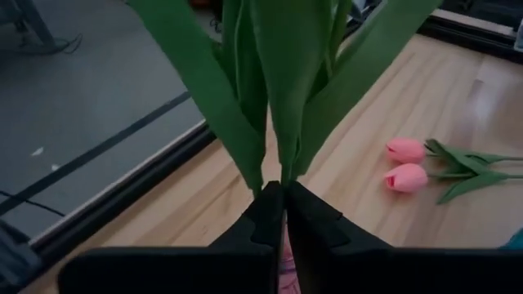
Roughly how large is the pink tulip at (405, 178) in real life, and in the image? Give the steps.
True size ≈ 4.5 cm
Edges: (389, 187), (424, 170)
Apparent size = √((424 − 389)² + (187 − 170)²) = 39 px
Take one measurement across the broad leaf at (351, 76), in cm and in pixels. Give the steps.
True size ≈ 1.5 cm
Edges: (336, 64), (368, 89)
Apparent size = √((368 − 336)² + (89 − 64)²) = 41 px
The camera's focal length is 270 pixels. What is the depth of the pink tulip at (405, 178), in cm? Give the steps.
Distance from the camera = focal length × true size / apparent size = 270 × 4.5 / 39 = 31.2 cm
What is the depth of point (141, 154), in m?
1.453
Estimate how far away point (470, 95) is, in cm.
44.2
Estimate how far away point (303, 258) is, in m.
0.083
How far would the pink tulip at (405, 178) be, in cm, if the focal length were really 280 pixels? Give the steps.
Distance from the camera = focal length × true size / apparent size = 280 × 4.5 / 39 = 32.3 cm
